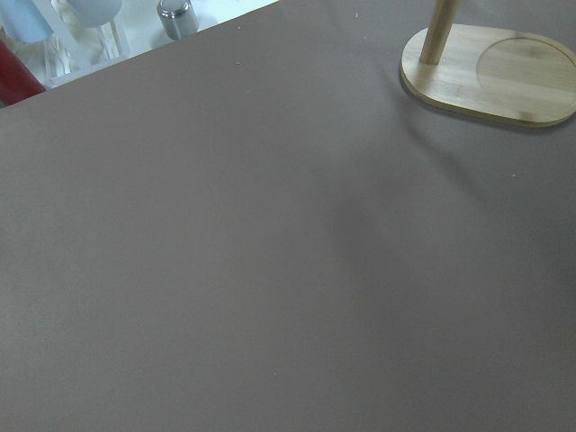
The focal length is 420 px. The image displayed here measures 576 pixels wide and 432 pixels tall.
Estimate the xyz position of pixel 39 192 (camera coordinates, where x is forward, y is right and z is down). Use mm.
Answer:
(493, -294, -31)

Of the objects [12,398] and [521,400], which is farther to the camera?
[12,398]

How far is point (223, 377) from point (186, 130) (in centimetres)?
29.1

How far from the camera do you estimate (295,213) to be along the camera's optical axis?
0.459 metres

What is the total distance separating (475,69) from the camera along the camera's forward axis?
1.672 ft

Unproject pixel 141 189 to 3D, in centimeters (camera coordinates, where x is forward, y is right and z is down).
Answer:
(48.5, -17.0, -3.4)

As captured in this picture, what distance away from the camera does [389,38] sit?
54.8 cm

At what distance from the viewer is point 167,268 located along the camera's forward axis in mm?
445

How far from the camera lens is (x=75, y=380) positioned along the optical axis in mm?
406

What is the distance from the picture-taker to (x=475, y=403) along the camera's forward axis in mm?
375

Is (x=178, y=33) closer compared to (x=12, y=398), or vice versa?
(x=12, y=398)

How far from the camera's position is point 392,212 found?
0.452 meters

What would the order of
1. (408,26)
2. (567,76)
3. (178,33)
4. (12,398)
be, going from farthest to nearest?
(178,33) > (408,26) > (567,76) > (12,398)

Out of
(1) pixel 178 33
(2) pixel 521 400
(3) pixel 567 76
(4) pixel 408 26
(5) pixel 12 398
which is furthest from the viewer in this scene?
(1) pixel 178 33

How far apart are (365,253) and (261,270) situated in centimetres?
11.0

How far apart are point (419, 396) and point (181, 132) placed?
1.276ft

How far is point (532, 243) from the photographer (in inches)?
16.86

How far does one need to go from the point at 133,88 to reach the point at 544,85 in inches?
19.99

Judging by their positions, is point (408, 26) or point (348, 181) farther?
point (408, 26)

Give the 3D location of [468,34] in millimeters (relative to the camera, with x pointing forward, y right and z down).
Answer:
(532, 229, -235)

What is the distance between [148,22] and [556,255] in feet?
2.300

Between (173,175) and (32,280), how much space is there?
0.613 feet

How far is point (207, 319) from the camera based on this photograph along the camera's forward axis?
42.0 cm
